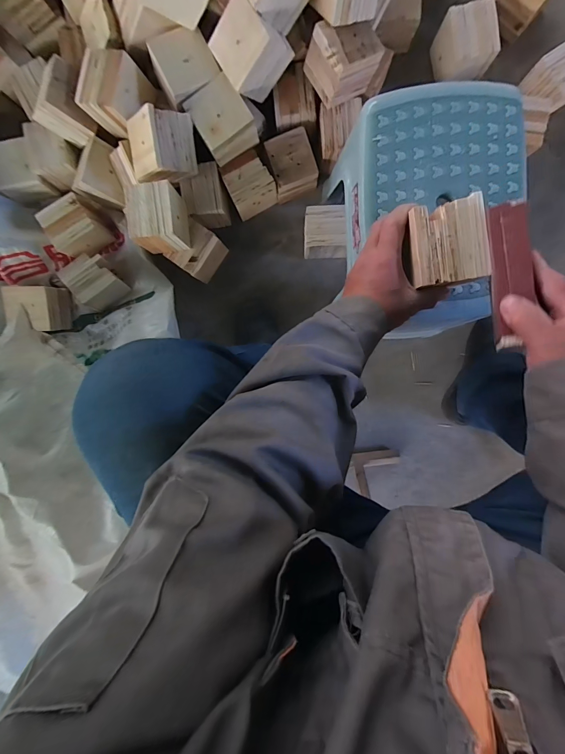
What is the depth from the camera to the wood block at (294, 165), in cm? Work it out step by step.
Edge pixels: (282, 133), (300, 195)
True span across the view ≈ 13.5 cm
Apparent span = √((300 − 282)² + (195 − 133)²) = 65 px
Focal length ≈ 340 px
Distance from the camera = focal length × true span / apparent span = 340 × 13.5 / 65 = 70.6 cm
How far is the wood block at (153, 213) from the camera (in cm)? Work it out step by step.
Edge pixels: (157, 181), (157, 254)
True span across the view ≈ 13.7 cm
Apparent span = 254 − 181 = 73 px
Distance from the camera = focal length × true span / apparent span = 340 × 13.7 / 73 = 63.8 cm
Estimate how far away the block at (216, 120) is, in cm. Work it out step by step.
Edge pixels: (204, 85), (244, 152)
True span across the view ≈ 14.3 cm
Apparent span = √((244 − 204)² + (152 − 85)²) = 78 px
Distance from the camera = focal length × true span / apparent span = 340 × 14.3 / 78 = 62.3 cm
